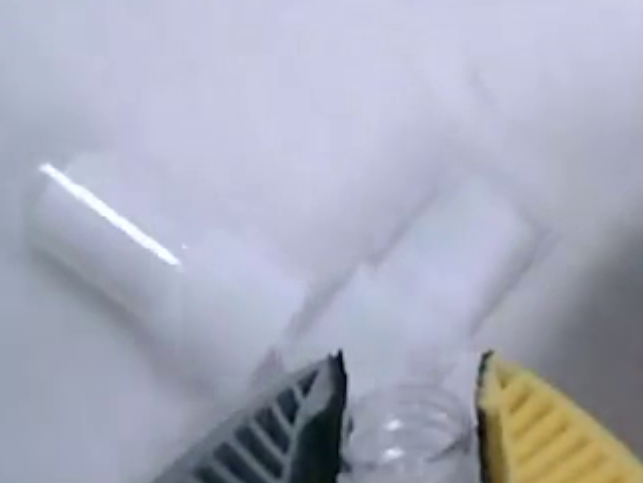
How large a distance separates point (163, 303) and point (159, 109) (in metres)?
0.03

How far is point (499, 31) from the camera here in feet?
0.47

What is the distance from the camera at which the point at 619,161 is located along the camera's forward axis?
14.4cm

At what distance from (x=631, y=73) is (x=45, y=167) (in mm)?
99

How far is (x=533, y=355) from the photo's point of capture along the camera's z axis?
15.6cm

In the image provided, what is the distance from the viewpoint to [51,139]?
16.0 centimetres

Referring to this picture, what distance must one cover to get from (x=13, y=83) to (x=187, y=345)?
0.05 meters

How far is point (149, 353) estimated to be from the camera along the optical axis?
0.17 meters

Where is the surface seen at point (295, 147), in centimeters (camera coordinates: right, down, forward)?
(-0.4, -1.6, 15.3)

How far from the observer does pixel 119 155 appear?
158mm

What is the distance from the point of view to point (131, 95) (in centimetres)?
15.6

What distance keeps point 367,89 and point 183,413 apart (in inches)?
2.72

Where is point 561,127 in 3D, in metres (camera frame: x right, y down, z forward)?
(0.039, -0.019, 0.144)

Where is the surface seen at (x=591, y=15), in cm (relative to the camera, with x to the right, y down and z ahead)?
(4.2, -3.6, 13.9)

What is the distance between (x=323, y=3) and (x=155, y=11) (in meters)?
0.03

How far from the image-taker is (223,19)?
0.490ft

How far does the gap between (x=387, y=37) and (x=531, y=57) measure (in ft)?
0.08

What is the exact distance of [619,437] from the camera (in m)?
0.16
